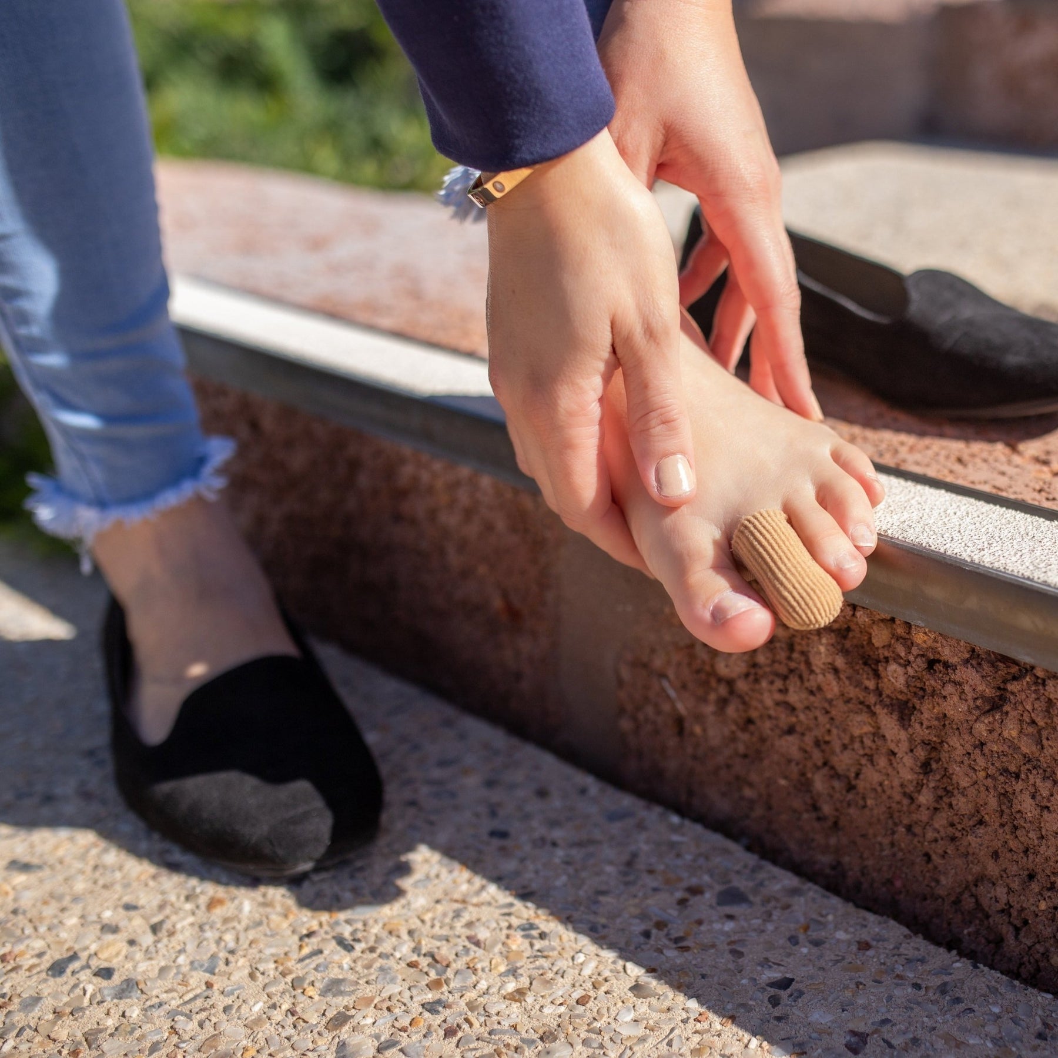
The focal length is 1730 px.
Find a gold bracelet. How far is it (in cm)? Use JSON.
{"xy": [495, 185], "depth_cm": 54.0}
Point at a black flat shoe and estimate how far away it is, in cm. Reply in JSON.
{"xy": [248, 764], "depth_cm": 67.1}
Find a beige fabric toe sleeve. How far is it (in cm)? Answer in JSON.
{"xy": [786, 571], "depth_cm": 56.3}
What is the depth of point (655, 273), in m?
0.541
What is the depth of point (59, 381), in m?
0.677
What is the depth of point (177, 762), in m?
0.679
